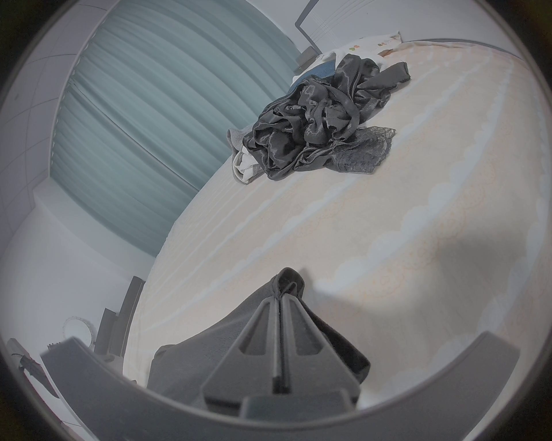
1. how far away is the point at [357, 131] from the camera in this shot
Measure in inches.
roughly 6 in
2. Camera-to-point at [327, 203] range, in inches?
roughly 5 in
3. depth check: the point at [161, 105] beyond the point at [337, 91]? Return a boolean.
true
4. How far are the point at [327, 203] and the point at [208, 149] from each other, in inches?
roughly 60 in
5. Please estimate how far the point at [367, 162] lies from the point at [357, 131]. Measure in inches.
roughly 2 in
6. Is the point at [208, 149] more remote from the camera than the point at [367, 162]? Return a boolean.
true
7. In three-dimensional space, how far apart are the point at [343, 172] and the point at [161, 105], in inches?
roughly 67 in
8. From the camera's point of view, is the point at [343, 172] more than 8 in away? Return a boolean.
false
